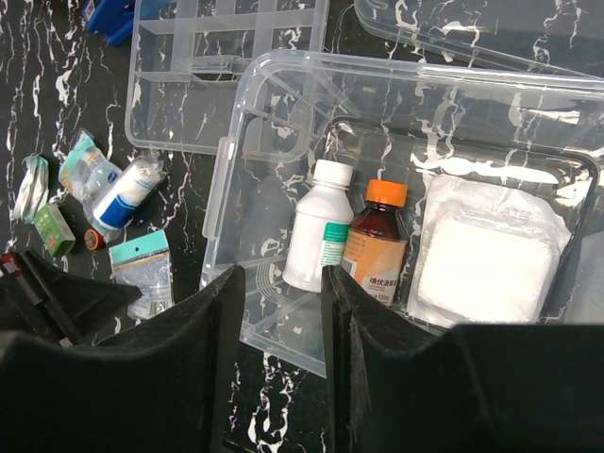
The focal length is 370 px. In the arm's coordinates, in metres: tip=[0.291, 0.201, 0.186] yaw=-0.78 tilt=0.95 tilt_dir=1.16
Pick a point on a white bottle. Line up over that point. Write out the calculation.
White bottle: at (324, 212)
Going straight down, the gripper lands at: (367, 250)
Offset right in the image ≈ -0.034 m
Offset up in the image ≈ 0.027 m
Image right, in the arm's axes = (cos(yaw), sin(yaw)) = (cos(-0.78), sin(-0.78)) = (0.711, -0.703)
Image up, in the arm's axes = (-sin(yaw), cos(yaw)) = (0.703, 0.711)
Move = offset right × image right + offset up × image up = -0.034 × (0.711, -0.703) + 0.027 × (0.703, 0.711) = (-0.005, 0.043) m
Target = tip + move = (0.291, 0.201) + (-0.005, 0.043) = (0.286, 0.244) m
Distance to move = √((-0.005)² + 0.043²) = 0.043 m
Lined up before moving (within 0.02 m)? 0.043 ≥ 0.02, so no
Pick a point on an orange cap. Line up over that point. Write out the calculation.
Orange cap: at (384, 192)
Going straight down, the gripper lands at: (367, 250)
Offset right in the image ≈ 0.010 m
Offset up in the image ≈ 0.041 m
Image right, in the arm's axes = (cos(yaw), sin(yaw)) = (cos(-0.78), sin(-0.78)) = (0.711, -0.703)
Image up, in the arm's axes = (-sin(yaw), cos(yaw)) = (0.703, 0.711)
Move = offset right × image right + offset up × image up = 0.010 × (0.711, -0.703) + 0.041 × (0.703, 0.711) = (0.036, 0.022) m
Target = tip + move = (0.291, 0.201) + (0.036, 0.022) = (0.327, 0.223) m
Distance to move = √(0.036² + 0.022²) = 0.042 m
Lined up before moving (within 0.02 m)? 0.042 ≥ 0.02, so no
